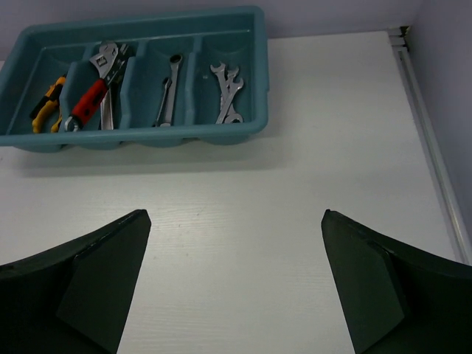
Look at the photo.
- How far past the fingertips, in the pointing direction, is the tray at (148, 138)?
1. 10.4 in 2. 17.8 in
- 1
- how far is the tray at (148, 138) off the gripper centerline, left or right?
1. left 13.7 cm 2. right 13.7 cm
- 1
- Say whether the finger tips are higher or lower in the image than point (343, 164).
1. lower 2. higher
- 1
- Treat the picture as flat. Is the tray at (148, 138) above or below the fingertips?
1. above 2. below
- 1
